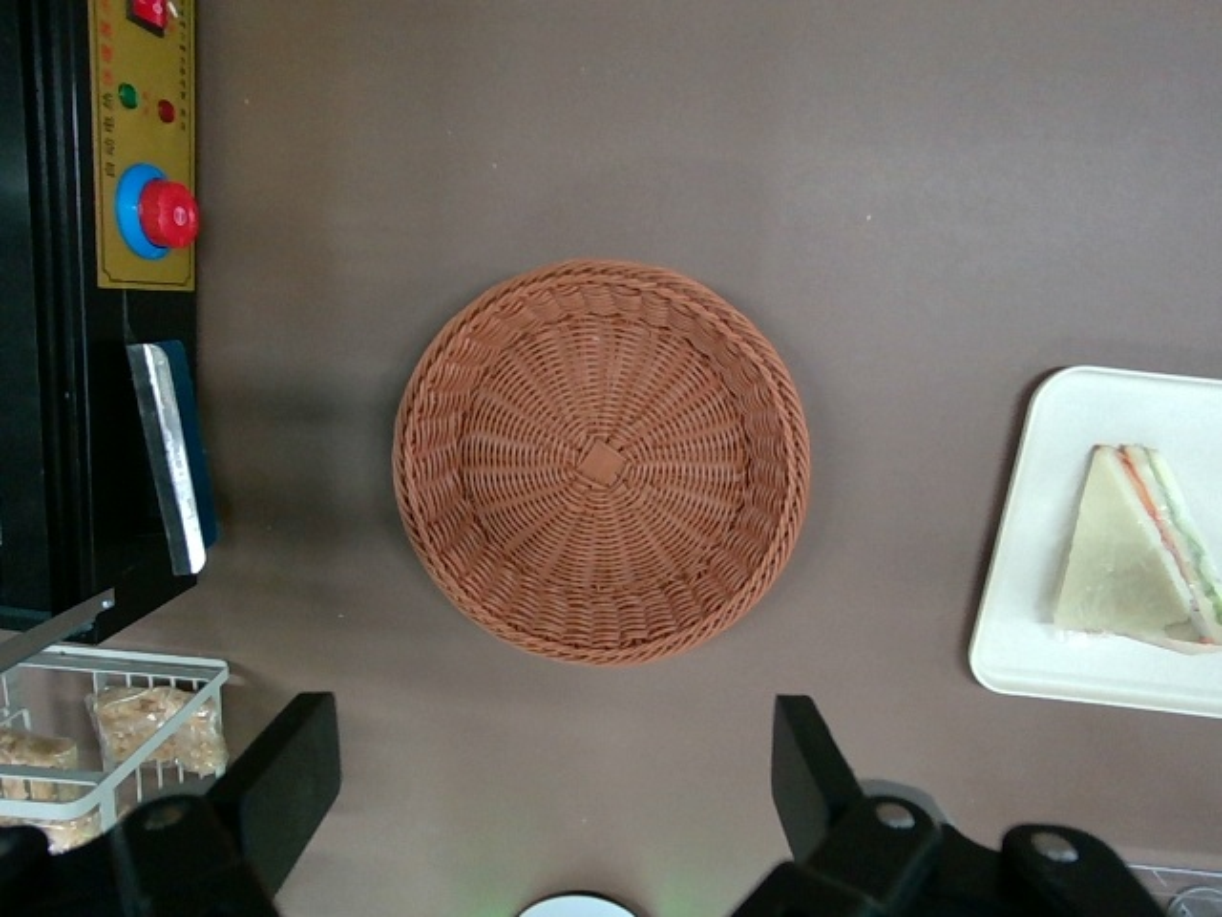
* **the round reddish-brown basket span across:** 290 mm
